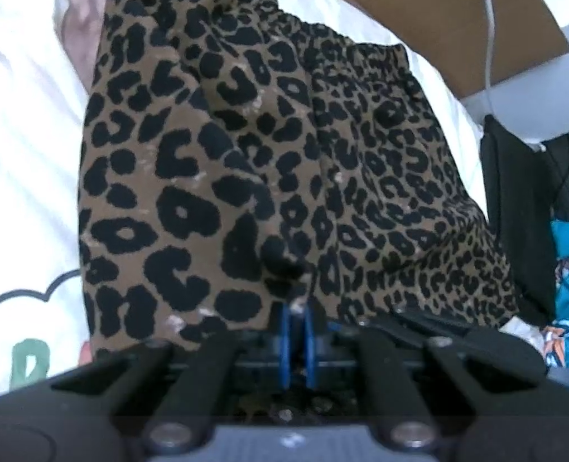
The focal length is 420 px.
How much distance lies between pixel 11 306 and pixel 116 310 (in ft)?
0.187

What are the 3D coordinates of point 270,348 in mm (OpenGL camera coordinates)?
(-4, -31, -105)

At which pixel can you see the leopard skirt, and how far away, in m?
(274,157), 0.280 m

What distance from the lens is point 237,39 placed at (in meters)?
0.290

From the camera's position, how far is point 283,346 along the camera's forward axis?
0.105 metres

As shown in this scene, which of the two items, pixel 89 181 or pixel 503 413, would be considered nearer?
pixel 503 413

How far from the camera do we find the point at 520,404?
0.210 feet

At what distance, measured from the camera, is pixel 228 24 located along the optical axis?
0.293 meters

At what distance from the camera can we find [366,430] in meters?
0.062

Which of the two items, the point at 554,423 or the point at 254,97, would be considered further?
the point at 254,97

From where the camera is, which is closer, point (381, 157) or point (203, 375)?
point (203, 375)

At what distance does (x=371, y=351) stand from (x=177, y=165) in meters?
0.141

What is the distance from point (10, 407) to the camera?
6.0 centimetres

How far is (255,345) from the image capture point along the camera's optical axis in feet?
0.341

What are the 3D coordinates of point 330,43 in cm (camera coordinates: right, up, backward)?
(4.4, 17.9, -36.3)

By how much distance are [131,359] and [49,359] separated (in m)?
0.122

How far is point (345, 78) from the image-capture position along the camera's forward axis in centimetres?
36.2
